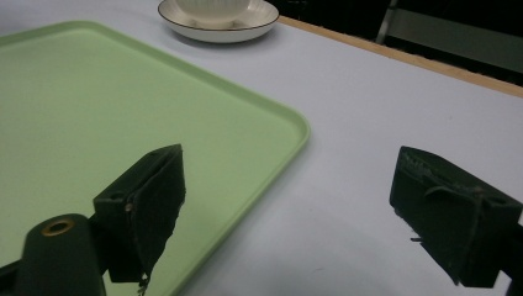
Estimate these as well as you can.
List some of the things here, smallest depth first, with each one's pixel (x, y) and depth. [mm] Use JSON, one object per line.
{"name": "green tray", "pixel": [80, 102], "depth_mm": 260}
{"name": "white saucer", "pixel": [260, 15], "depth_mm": 416}

